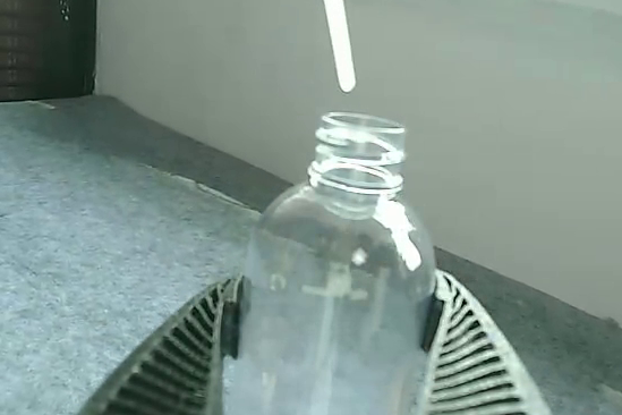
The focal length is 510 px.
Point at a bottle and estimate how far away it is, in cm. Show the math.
Pixel: (341, 267)
Edge pixels: (244, 280), (428, 304)
Size in pixels = √((428 − 244)² + (304 − 280)²) = 186 px
Real size ≈ 4.2 cm
Depth = focal length × real size ÷ size in pixels = 510 × 4.2 ÷ 186 = 11.5 cm
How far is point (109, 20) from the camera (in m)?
0.703
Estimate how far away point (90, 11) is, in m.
0.696
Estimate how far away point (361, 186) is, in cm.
10.7
